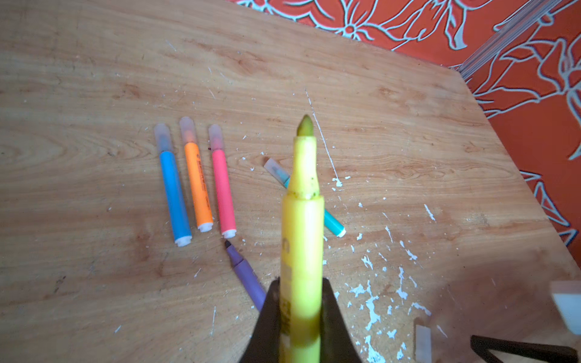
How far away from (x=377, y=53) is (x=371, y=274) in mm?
491

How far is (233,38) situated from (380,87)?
31.7 centimetres

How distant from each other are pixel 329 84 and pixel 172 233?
0.349 meters

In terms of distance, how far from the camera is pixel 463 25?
1.826 feet

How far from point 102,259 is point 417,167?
45.8 centimetres

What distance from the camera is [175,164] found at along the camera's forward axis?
0.228m

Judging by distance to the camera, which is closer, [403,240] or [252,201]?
[252,201]

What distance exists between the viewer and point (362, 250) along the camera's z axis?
274 millimetres

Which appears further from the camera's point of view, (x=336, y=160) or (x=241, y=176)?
(x=336, y=160)

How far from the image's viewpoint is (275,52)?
383mm

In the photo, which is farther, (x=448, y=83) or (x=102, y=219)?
(x=448, y=83)

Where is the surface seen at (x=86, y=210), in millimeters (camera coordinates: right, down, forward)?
(-198, 32, 193)

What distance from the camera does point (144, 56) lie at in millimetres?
284

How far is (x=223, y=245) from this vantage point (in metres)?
0.220

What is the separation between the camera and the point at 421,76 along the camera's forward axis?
54.3 cm

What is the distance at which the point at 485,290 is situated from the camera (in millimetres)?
316

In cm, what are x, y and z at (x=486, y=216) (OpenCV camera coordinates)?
(36.7, 7.6, 39.2)

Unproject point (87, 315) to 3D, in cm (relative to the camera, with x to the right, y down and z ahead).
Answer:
(-17.0, 10.7, 16.6)

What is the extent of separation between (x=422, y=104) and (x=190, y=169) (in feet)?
1.684

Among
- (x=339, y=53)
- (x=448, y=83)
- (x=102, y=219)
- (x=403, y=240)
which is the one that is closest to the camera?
(x=102, y=219)

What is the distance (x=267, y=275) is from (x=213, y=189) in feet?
0.363

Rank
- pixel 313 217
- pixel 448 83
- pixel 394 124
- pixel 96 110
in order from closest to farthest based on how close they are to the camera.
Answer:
pixel 313 217 → pixel 96 110 → pixel 394 124 → pixel 448 83

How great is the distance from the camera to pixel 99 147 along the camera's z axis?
0.219m
